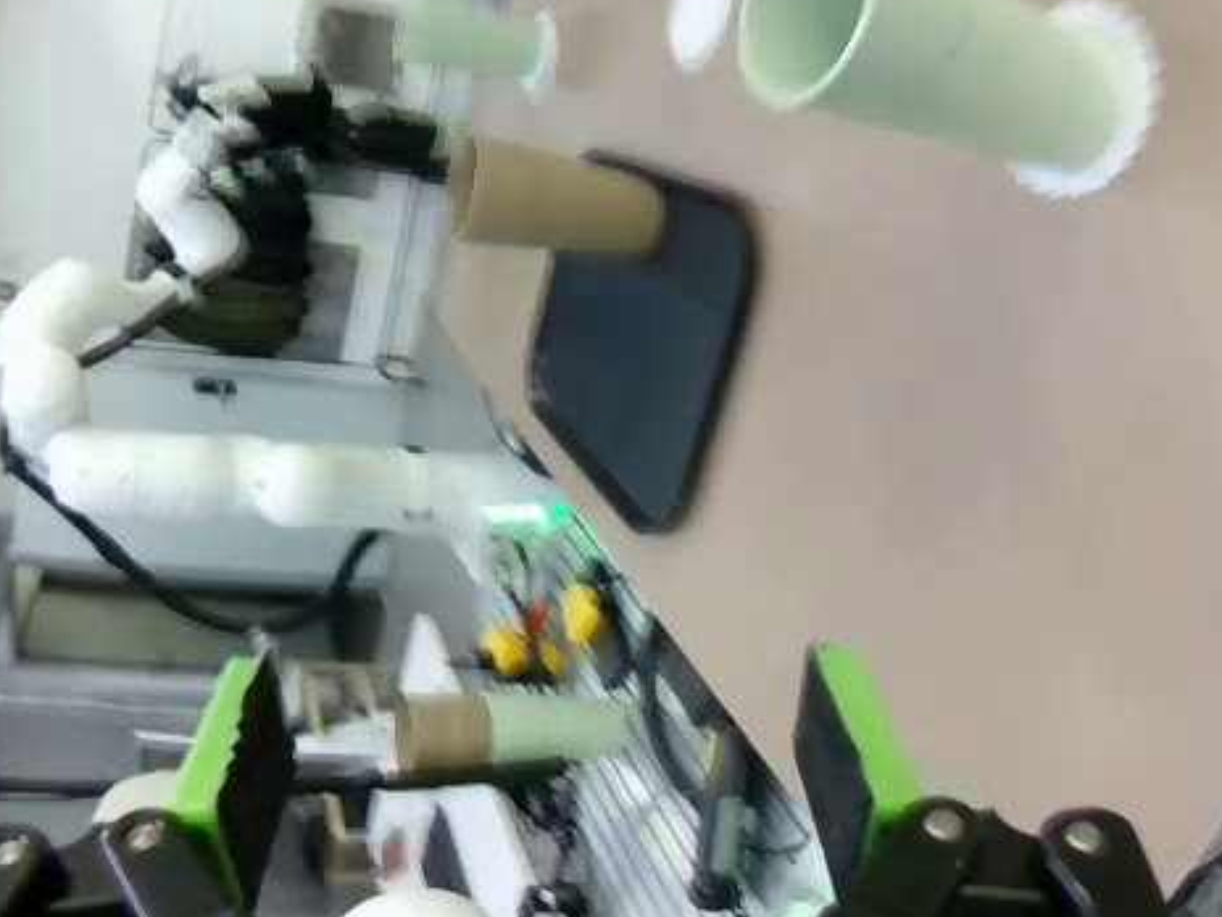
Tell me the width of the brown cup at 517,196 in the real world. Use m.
0.072 meters
